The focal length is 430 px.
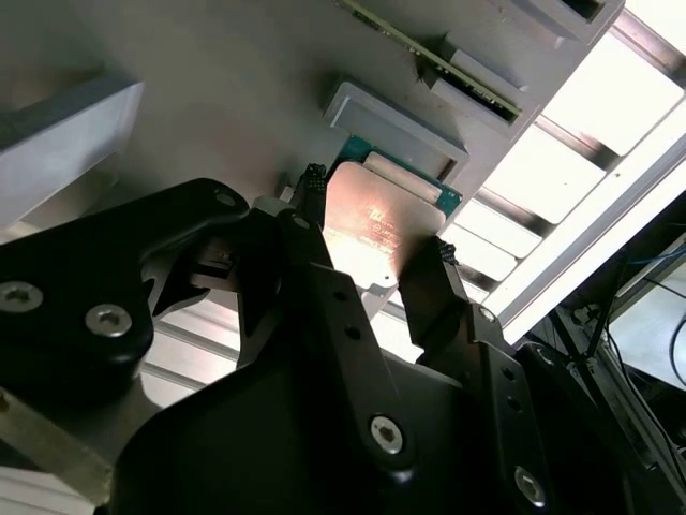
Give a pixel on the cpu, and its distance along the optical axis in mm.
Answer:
(377, 215), 144 mm

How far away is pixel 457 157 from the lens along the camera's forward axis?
166 mm

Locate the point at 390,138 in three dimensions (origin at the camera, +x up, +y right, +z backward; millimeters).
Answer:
(45, 19, -163)

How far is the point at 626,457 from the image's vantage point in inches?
3.35

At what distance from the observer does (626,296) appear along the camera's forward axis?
1.106 meters

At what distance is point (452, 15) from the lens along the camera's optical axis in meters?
0.149

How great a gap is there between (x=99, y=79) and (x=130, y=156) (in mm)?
35

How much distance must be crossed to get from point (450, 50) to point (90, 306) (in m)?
0.140

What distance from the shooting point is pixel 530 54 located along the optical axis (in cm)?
15.4

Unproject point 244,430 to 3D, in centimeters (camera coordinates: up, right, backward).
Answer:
(-2.6, -1.4, -6.2)

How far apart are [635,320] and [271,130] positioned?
4.283ft

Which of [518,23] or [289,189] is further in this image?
[289,189]

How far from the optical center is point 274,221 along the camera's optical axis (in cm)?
11.3

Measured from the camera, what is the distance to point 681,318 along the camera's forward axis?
1.141 m

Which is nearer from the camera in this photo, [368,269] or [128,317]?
[128,317]

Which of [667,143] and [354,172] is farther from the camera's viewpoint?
[667,143]

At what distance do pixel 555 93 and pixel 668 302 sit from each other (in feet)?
4.075

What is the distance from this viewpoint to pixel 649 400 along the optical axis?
150.4 centimetres
